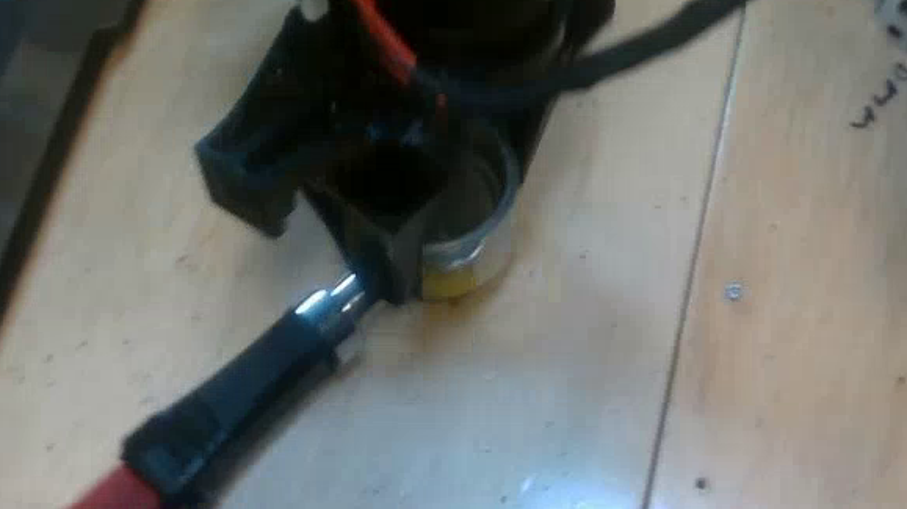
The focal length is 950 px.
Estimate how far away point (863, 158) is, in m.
0.355
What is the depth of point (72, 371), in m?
0.338
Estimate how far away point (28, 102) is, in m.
0.332
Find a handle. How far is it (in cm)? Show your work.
Pixel: (179, 445)
Edge pixels: (152, 485), (357, 280)
Span in the image = √((357 − 152)² + (485 − 280)²) = 290 px
Physical span ≈ 9.1 cm
Depth = focal length × physical span / span in the image = 950 × 9.1 / 290 = 29.8 cm
